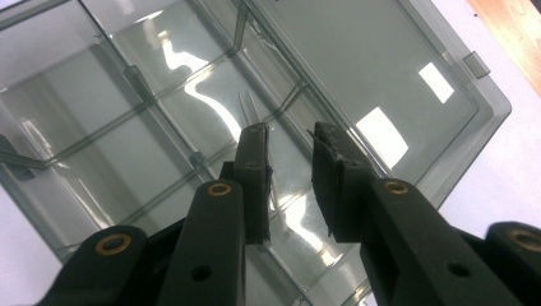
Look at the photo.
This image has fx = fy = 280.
front-most of the point at (84,179), the point at (412,193)	The point at (412,193).
front-most of the point at (155,114), the point at (468,121)	The point at (155,114).
the point at (317,111) z-depth	17.9 cm.
the point at (447,154) observed depth	19.8 cm.
depth reading for the point at (350,121)	18.6 cm.
real distance the point at (84,179) to the point at (155,114)	5.0 cm.
